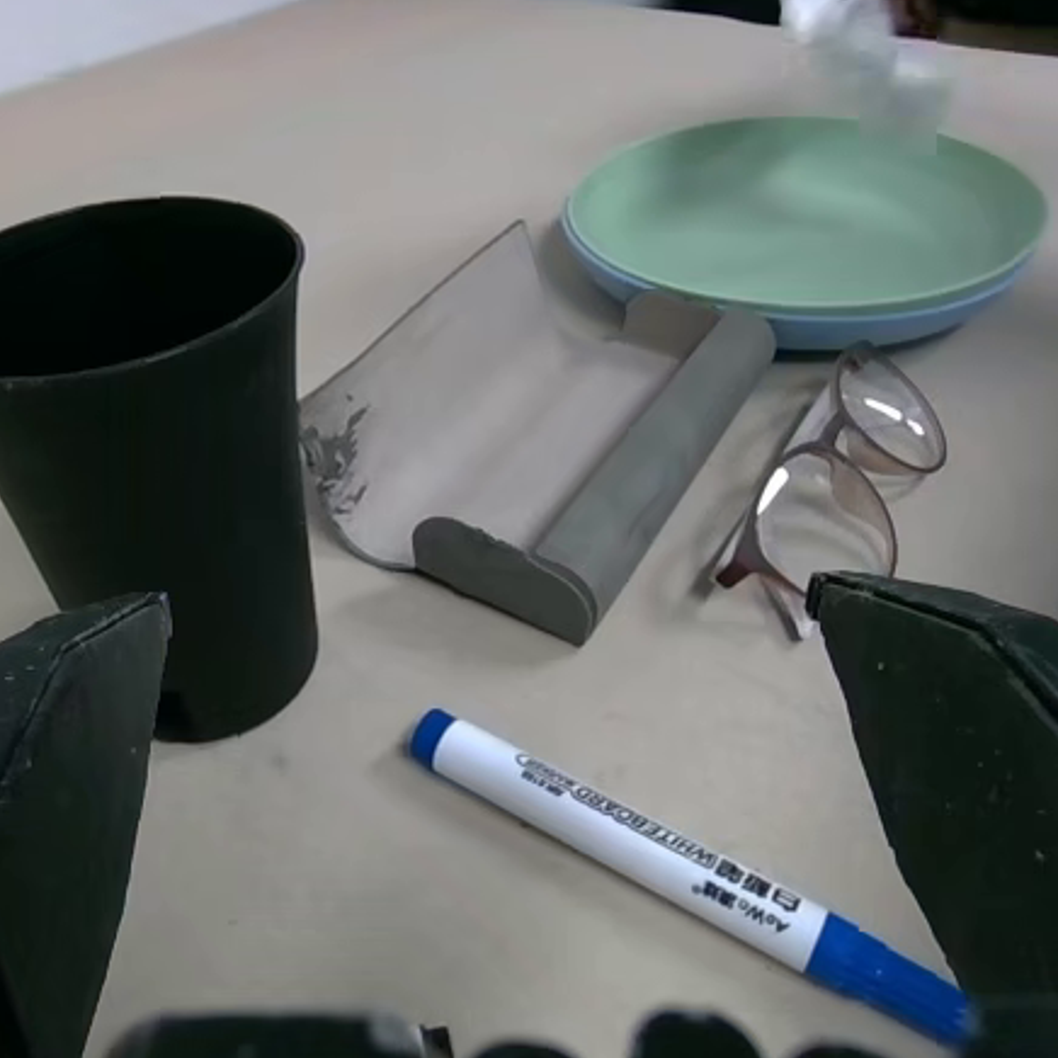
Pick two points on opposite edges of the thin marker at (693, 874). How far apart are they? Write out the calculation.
Physical span ≈ 1.2 cm
Opposite edges: (678, 904), (707, 851)
Span in pixels = √((707 − 678)² + (904 − 851)²) = 60 px
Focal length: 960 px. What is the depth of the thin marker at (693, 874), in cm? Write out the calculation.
Depth = focal length × physical span ÷ span in pixels = 960 × 1.2 ÷ 60 = 19.2 cm
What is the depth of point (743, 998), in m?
0.183
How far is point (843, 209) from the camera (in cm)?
43.3
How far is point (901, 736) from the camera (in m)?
0.087
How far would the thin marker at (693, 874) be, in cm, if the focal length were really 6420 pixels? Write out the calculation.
Depth = focal length × physical span ÷ span in pixels = 6420 × 1.2 ÷ 60 = 128.4 cm
